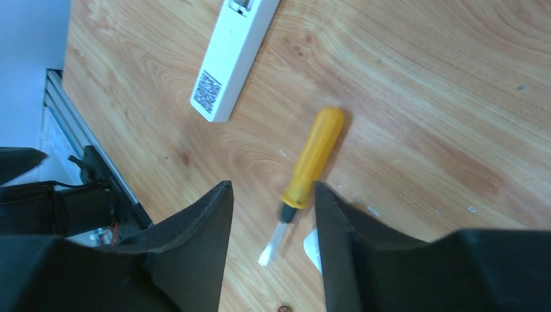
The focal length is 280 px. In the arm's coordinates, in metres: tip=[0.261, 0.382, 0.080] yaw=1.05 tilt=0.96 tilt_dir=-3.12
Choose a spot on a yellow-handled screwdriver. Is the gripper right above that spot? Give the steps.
Yellow-handled screwdriver: at (313, 159)
Where the gripper would land: (319, 171)
Offset right in the picture ≈ 0.002 m
Offset up in the picture ≈ 0.010 m
Picture right, in the arm's axes = (cos(yaw), sin(yaw)) = (cos(1.05), sin(1.05)) = (0.498, 0.867)
Picture up, in the arm's axes = (-sin(yaw), cos(yaw)) = (-0.867, 0.498)
Move = offset right × picture right + offset up × picture up = 0.002 × (0.498, 0.867) + 0.010 × (-0.867, 0.498) = (-0.008, 0.007) m
Goal = tip + move = (0.261, 0.382) + (-0.008, 0.007) = (0.253, 0.389) m
Distance to move = √((-0.008)² + 0.007²) = 0.011 m
Lined up (within 0.02 m)? 0.011 < 0.02, so yes
